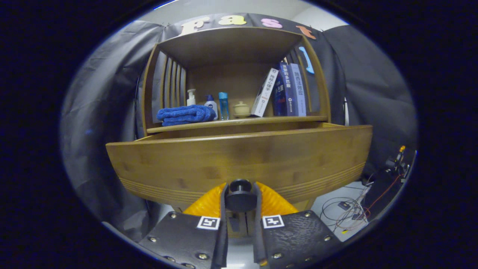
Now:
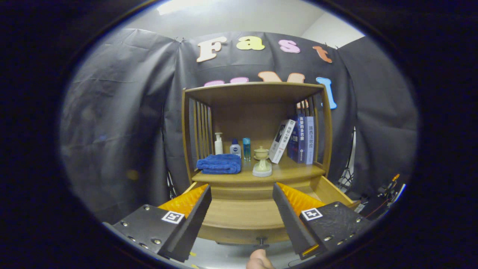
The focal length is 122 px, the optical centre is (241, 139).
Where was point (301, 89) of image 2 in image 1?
[280, 37]
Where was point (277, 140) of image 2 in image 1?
[259, 93]
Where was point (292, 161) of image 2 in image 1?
[281, 117]
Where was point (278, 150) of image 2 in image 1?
[260, 100]
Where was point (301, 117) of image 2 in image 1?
[284, 65]
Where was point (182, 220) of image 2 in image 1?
on the gripper
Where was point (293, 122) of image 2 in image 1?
[276, 71]
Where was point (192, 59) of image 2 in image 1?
[173, 36]
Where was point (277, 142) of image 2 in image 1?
[260, 94]
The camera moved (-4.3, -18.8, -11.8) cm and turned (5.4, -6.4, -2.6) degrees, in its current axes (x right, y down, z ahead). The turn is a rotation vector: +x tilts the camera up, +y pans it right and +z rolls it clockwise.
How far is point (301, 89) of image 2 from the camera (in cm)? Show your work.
Match in image 1: (280, 37)
Lens distortion: too large to triangulate
Depth ≈ 42.2 cm
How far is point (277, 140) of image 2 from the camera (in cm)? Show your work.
Match in image 1: (259, 93)
Lens distortion: too large to triangulate
Depth ≈ 65.6 cm
